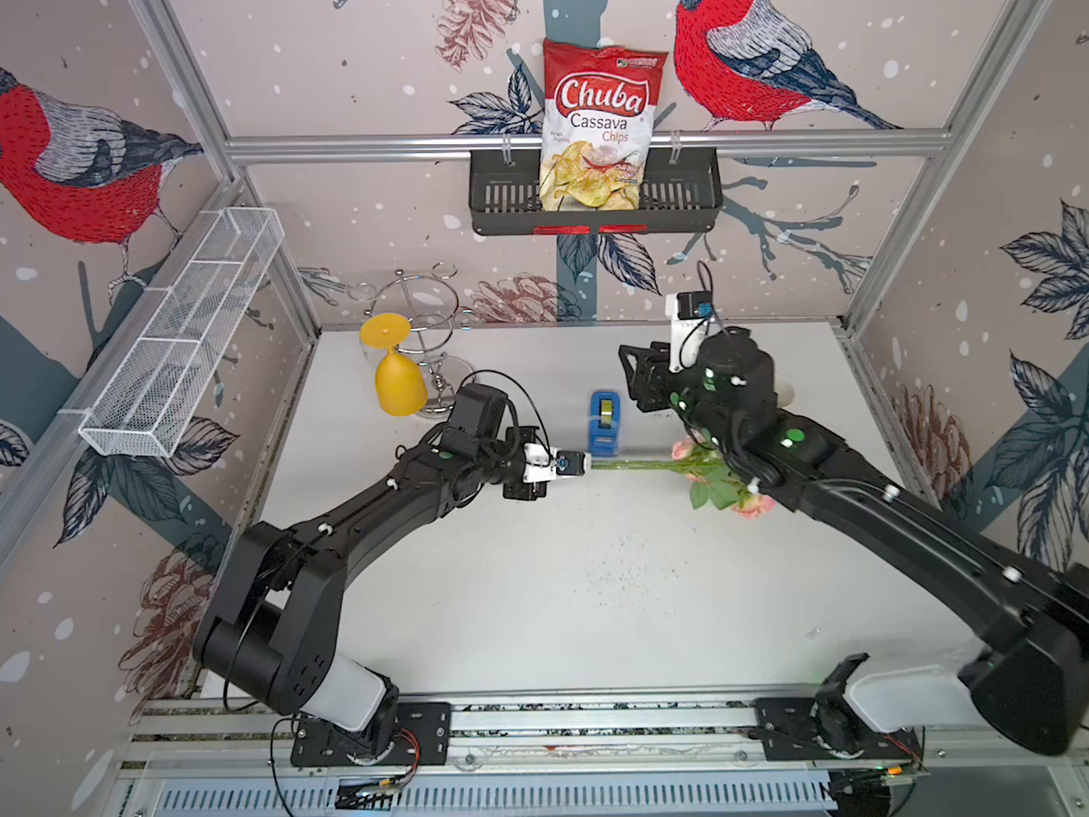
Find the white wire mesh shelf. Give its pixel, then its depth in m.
(144, 410), 0.707 m
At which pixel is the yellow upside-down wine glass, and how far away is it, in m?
(400, 386), 0.939 m
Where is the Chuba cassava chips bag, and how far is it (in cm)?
(597, 103), 84.4 cm
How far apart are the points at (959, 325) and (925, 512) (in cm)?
61.6
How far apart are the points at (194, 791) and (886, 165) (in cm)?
139.7
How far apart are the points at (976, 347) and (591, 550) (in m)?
0.696
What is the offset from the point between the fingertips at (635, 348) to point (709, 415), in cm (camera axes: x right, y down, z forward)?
5.6, 7.8, -15.4
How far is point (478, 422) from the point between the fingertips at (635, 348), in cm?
23.0
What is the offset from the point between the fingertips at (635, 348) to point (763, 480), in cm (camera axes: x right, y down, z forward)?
9.0, 13.4, -21.5
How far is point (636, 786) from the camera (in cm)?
71.4
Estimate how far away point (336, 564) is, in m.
0.453
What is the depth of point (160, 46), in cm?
80.9
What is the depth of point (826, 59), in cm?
87.9
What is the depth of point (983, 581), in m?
0.435
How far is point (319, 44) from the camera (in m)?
0.858
